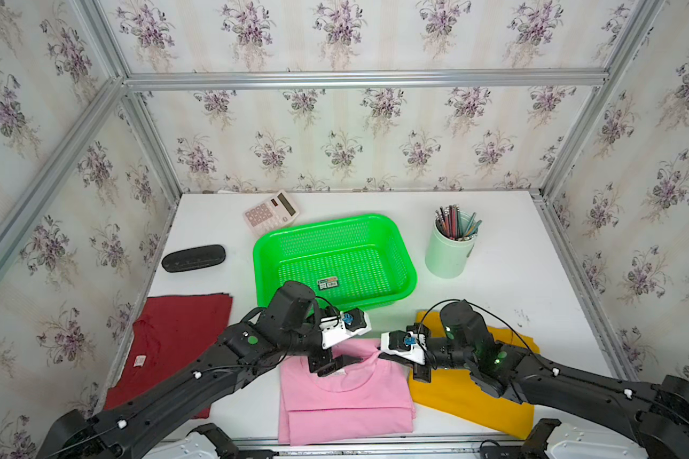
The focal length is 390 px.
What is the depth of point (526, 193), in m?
1.25
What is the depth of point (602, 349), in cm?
92.6
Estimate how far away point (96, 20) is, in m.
0.84
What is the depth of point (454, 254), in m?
0.98
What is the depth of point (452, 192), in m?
1.27
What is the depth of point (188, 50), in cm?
93.8
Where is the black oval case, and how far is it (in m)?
(196, 256), 1.037 m
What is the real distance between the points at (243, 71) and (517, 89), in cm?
70.5
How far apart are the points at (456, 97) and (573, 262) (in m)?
0.57
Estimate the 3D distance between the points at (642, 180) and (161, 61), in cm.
117.7
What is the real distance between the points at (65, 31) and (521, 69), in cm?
102.5
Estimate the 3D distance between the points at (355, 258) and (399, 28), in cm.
58.3
